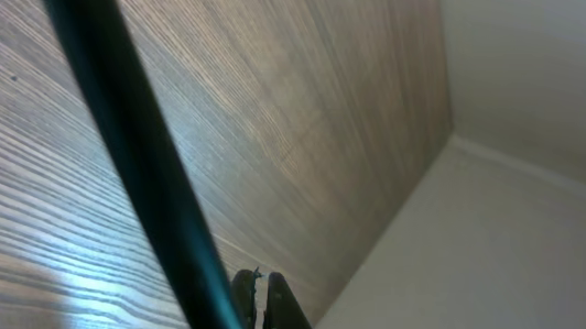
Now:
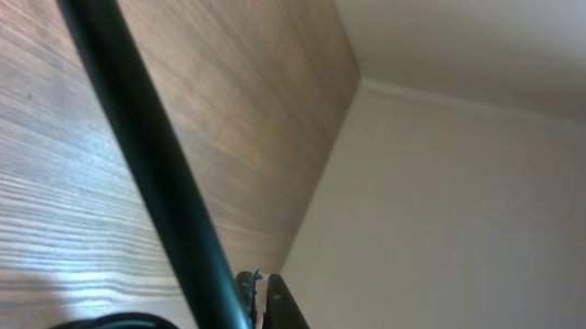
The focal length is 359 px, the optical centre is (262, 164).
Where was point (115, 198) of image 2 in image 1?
hidden
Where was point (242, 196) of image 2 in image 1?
[294, 234]
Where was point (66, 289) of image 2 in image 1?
[68, 294]
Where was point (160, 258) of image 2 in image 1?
hidden
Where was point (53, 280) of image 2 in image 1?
[55, 279]
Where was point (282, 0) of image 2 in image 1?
[391, 21]
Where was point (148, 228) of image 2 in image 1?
hidden
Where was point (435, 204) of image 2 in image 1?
[525, 302]
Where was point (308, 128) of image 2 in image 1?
[384, 174]
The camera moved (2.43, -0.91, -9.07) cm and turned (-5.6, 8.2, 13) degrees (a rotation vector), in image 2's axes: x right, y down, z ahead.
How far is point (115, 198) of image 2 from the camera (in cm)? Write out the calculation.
Same point in image 1: hidden, so can't triangulate
Depth ≈ 44.4 cm
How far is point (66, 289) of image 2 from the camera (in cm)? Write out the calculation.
Same point in image 1: (68, 294)
Lens distortion: small
Corrected for the turn = (68, 294) rotated by (5.6, -8.2, -13) degrees = (39, 313)
Disparity in x = 39 - 66 = -27 px
Pixels from centre = 39 - 262 = -223 px
Depth = (focal length · move right - pixels from centre · move ahead) / disparity = (359 · 2.43 - (-223) · (-9.07)) / (-27) = (872.37 - 2022.61) / (-27) = -1150.24 / (-27) = 42.6 cm
